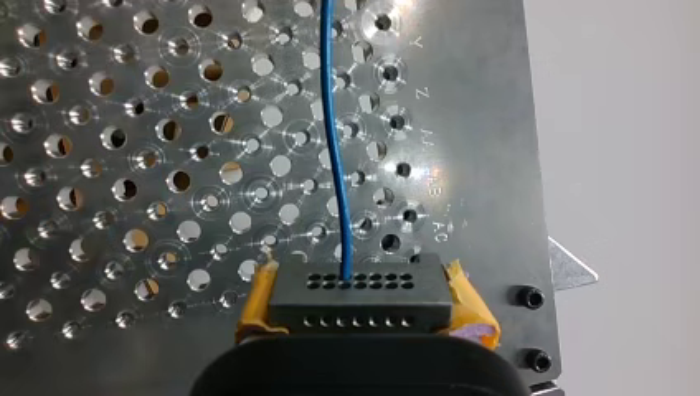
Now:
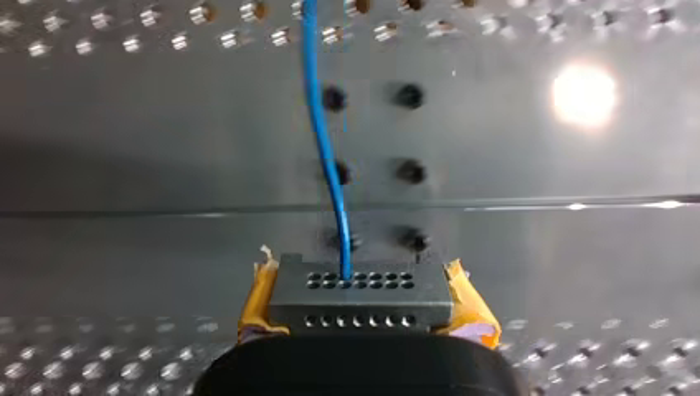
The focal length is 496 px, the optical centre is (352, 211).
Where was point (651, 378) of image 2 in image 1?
out of view
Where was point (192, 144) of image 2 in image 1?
out of view
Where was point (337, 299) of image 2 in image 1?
moved
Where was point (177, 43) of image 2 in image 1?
out of view
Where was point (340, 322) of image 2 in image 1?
moved
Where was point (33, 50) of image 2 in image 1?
out of view
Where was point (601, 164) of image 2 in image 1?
out of view
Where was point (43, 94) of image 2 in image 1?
out of view
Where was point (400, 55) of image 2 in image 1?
out of view
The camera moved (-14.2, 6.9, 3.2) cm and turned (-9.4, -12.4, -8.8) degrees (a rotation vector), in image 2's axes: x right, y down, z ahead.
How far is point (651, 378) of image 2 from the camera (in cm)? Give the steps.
In image 1: out of view, so can't triangulate
Depth by eye ~ 22.1 cm
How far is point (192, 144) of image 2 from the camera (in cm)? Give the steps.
In image 1: out of view, so can't triangulate
Depth by eye ~ 20.7 cm
